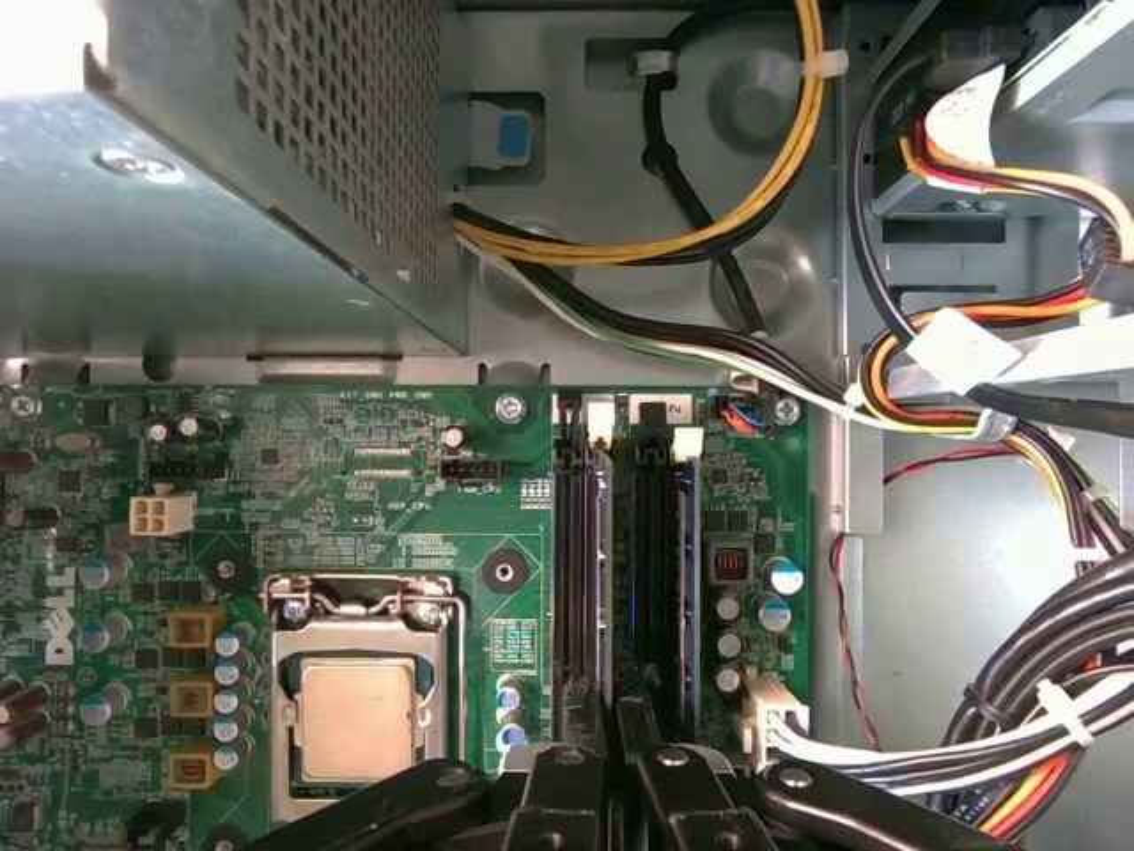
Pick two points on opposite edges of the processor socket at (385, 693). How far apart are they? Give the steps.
Physical size ≈ 5.0 cm
Edges: (271, 698), (464, 691)
Size in pixels = sqrt((464 - 271)^2 + (698 - 691)^2) = 193 px
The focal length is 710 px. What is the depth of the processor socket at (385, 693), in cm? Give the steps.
Distance from the camera = focal length * physical size / size in pixels = 710 * 5.0 / 193 = 18.4 cm
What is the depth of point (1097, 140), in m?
0.140
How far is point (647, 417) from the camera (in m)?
0.171
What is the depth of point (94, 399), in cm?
18.9
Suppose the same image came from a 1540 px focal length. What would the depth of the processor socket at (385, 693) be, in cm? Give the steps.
Distance from the camera = focal length * physical size / size in pixels = 1540 * 5.0 / 193 = 39.9 cm
